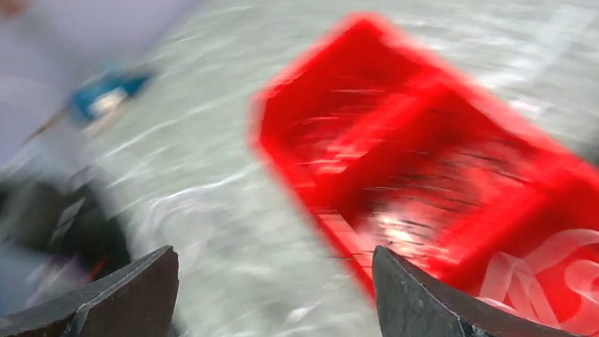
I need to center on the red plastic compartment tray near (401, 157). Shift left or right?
It's right for the red plastic compartment tray near (401, 157).
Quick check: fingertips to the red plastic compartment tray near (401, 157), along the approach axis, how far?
Still 0.197 meters.
